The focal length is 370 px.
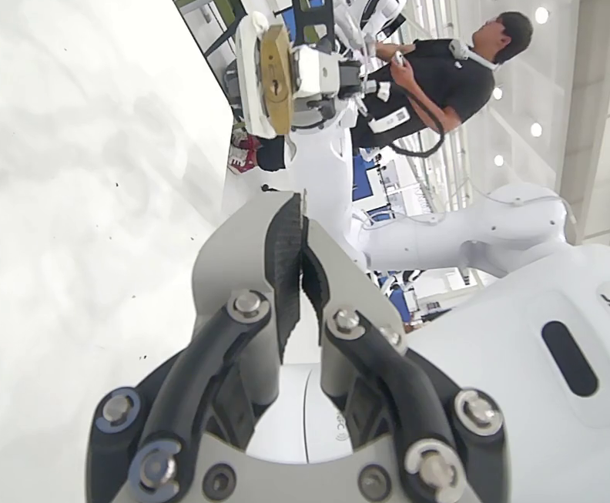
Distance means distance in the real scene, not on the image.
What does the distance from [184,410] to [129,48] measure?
46.8 centimetres

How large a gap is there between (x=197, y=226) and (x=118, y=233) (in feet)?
0.469

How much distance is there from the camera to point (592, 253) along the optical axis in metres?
0.379

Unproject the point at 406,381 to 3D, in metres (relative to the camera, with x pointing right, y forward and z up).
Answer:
(0.021, 0.077, -0.027)

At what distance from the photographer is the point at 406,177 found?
5530mm

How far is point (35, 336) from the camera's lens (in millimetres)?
227

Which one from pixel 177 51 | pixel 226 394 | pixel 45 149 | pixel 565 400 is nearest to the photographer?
pixel 226 394

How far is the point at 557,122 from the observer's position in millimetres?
4406

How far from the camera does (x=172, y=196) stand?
423 millimetres

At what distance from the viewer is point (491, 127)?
17.271ft

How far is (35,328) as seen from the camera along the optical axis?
0.229m

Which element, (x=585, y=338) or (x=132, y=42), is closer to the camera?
(x=585, y=338)

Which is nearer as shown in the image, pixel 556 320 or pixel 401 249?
pixel 556 320

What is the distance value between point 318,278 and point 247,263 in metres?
0.021

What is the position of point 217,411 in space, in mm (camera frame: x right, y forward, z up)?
(-18, 79, -33)

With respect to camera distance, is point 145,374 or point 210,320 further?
point 145,374

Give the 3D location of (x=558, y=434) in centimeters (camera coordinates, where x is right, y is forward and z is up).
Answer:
(20.6, 29.8, -14.9)

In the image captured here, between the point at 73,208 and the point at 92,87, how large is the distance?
0.134 m

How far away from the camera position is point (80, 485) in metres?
0.230

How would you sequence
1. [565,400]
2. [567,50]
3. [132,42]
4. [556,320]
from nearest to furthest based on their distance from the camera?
1. [565,400]
2. [556,320]
3. [132,42]
4. [567,50]

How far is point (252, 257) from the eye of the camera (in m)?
0.100

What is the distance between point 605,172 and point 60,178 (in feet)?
17.443

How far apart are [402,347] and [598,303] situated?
0.337m
